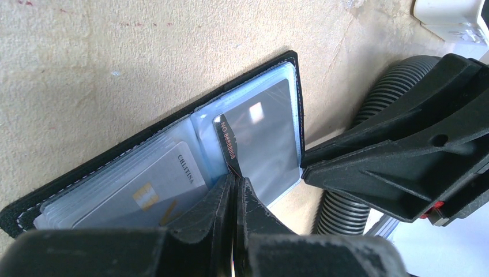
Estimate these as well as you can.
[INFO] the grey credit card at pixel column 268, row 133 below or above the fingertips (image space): above
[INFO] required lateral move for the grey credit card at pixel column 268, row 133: right
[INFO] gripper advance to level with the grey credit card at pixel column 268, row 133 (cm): 2.6
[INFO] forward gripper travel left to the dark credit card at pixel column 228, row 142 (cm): 0.9
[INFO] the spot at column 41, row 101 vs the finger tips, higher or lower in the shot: higher
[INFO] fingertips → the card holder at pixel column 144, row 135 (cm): 6.1
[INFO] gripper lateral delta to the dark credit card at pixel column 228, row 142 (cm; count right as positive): -0.3
